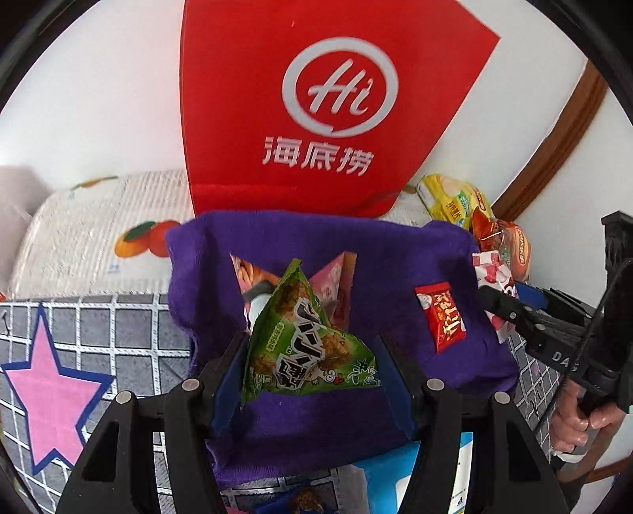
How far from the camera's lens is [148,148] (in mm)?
229

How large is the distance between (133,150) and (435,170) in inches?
19.23

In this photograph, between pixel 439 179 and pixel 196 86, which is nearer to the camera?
pixel 196 86

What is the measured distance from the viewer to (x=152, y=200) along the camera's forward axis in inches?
9.17

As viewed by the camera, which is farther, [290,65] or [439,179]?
[439,179]

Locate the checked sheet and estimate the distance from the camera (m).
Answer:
(118, 328), 0.154 m

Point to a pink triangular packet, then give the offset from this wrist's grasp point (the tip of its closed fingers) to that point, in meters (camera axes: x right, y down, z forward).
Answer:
(336, 280), offset (0.017, -0.030, 0.036)

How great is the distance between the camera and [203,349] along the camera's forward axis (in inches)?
5.51

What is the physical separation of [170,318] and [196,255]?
0.191 ft

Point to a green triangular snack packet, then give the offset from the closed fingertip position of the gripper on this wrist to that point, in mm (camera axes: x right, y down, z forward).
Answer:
[300, 339], offset (-5, -7, -29)

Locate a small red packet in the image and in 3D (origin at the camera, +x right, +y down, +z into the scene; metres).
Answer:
(444, 316), at (0.140, 0.044, 0.227)

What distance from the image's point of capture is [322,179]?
214 millimetres

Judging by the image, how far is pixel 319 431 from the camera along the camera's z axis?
0.528ft

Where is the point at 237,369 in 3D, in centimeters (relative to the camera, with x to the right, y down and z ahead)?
(-3.0, 3.8, 8.9)

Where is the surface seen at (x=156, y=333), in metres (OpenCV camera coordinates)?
(-0.127, 0.048, 0.165)

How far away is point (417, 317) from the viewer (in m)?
0.235

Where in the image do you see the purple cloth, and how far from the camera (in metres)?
[395, 257], 0.259 metres

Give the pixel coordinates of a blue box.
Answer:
(395, 482)

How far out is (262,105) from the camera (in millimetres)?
138

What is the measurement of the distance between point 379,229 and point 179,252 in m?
0.194

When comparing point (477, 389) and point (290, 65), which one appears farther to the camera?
point (477, 389)

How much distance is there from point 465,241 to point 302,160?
0.237m

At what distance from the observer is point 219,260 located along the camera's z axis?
0.196 metres
